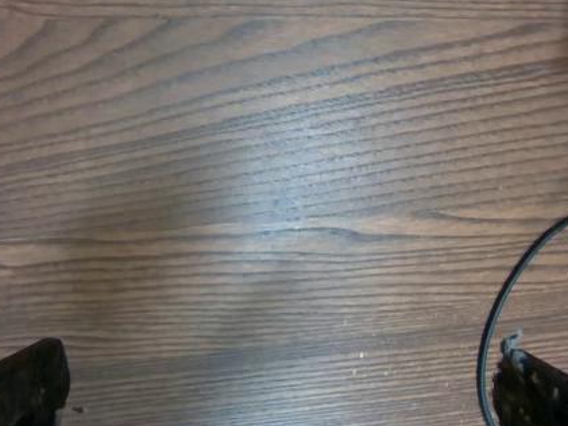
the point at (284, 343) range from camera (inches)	10.2
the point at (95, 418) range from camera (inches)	9.6
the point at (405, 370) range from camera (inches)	10.6
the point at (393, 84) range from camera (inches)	10.6
